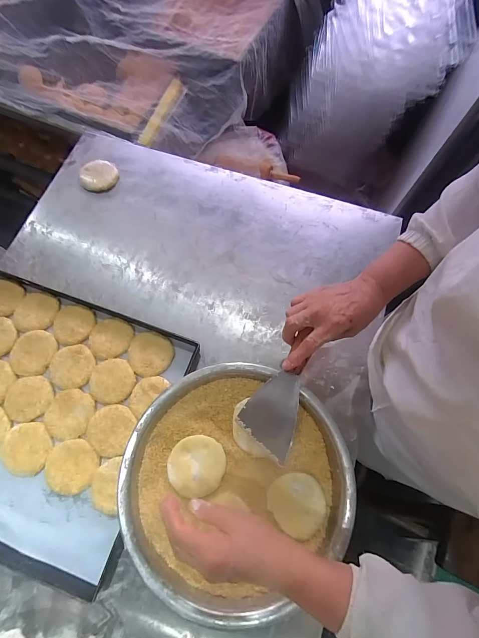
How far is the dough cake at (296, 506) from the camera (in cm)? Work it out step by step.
Edge pixels: (299, 472), (299, 541)
Actual size: about 10.0 cm
Apparent size = 541 - 472 = 69 px
Focal length: about 300 px
Distance from the camera = focal length * actual size / apparent size = 300 * 10.0 / 69 = 43.5 cm
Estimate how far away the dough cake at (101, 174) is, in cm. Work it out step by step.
Edge pixels: (79, 176), (119, 176)
Actual size: about 9.5 cm
Apparent size = 119 - 79 = 40 px
Distance from the camera = focal length * actual size / apparent size = 300 * 9.5 / 40 = 71.2 cm
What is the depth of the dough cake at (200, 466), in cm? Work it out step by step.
Edge pixels: (197, 434), (197, 498)
Actual size: about 9.7 cm
Apparent size = 498 - 434 = 64 px
Distance from the camera = focal length * actual size / apparent size = 300 * 9.7 / 64 = 45.5 cm
